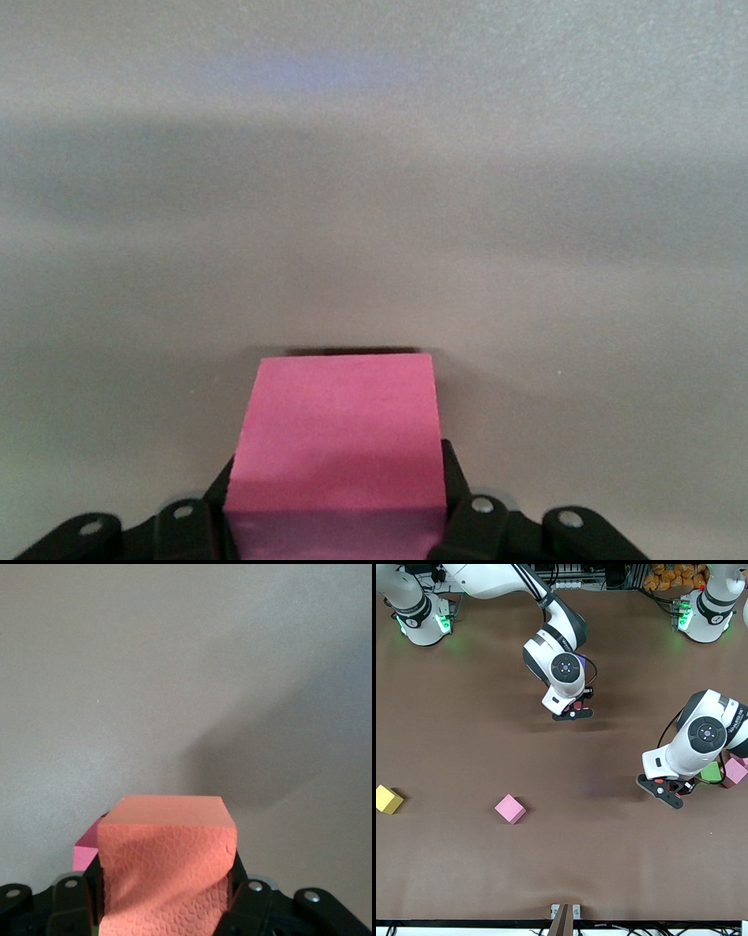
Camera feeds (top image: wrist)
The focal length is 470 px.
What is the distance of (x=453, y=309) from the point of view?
0.550ft

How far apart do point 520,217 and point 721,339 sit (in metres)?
0.086

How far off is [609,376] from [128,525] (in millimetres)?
226

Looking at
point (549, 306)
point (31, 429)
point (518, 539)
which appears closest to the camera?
point (518, 539)

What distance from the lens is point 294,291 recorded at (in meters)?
0.170

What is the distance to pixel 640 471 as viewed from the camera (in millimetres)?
187

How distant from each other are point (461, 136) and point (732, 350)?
124 mm

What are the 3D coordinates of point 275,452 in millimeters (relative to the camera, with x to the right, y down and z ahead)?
(-26, 46, 124)

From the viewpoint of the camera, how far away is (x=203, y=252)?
16.7 cm

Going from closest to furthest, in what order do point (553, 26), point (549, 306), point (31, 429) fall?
point (553, 26) < point (549, 306) < point (31, 429)

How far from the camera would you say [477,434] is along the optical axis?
187mm

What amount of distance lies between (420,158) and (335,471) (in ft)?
0.313

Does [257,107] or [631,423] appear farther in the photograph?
[631,423]

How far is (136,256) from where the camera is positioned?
170 millimetres

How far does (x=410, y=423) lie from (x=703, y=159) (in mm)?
120

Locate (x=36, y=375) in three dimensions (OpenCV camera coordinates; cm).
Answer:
(-13.9, 3.9, 19.4)

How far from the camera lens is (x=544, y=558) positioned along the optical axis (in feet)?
0.328

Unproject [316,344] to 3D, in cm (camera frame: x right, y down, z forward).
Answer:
(-2.1, 2.4, 17.7)

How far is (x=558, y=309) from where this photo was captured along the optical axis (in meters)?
0.164

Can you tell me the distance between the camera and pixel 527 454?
0.617 ft

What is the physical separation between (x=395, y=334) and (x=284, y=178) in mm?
68

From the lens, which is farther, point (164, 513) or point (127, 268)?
point (127, 268)

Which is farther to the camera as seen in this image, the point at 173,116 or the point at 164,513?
the point at 173,116
